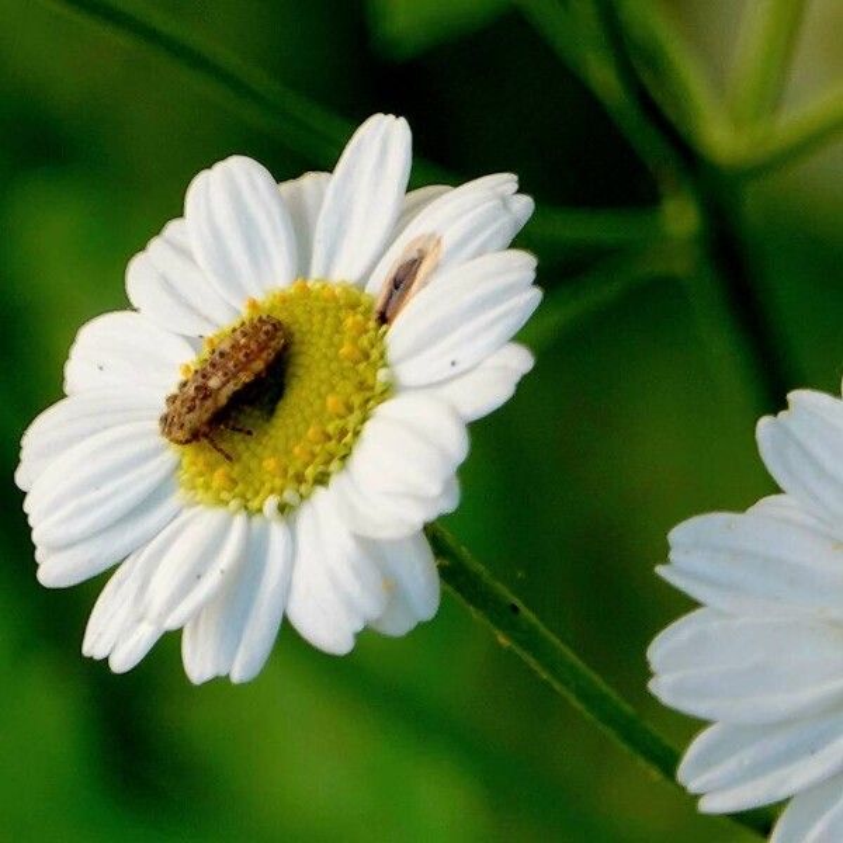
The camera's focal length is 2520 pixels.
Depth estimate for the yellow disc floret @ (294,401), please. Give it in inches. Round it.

about 3 inches

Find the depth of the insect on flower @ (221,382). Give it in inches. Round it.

about 3 inches

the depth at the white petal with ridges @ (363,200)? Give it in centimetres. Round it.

about 8 centimetres

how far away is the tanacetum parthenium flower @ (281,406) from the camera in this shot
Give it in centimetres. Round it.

about 8 centimetres

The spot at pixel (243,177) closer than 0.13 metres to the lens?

yes

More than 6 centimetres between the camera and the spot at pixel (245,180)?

yes

